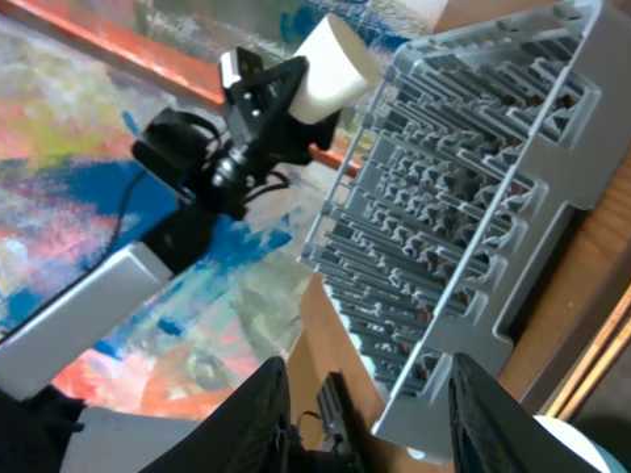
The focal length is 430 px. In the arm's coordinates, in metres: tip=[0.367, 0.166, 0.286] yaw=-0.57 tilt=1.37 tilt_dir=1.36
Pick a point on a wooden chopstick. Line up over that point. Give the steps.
Wooden chopstick: at (629, 300)
Going straight down, the gripper lands: right of the image
Offset right in the image ≈ -0.058 m
Offset up in the image ≈ 0.154 m
Image right, in the arm's axes = (cos(yaw), sin(yaw)) = (cos(-0.57), sin(-0.57)) = (0.842, -0.540)
Image up, in the arm's axes = (-sin(yaw), cos(yaw)) = (0.540, 0.842)
Move = offset right · image right + offset up · image up = -0.058 · (0.842, -0.540) + 0.154 · (0.540, 0.842) = (0.034, 0.161) m
Target = tip + move = (0.367, 0.166) + (0.034, 0.161) = (0.401, 0.327) m
Length of the move = √(0.034² + 0.161²) = 0.165 m
Lined up already (within 0.02 m)? 0.165 ≥ 0.02, so no
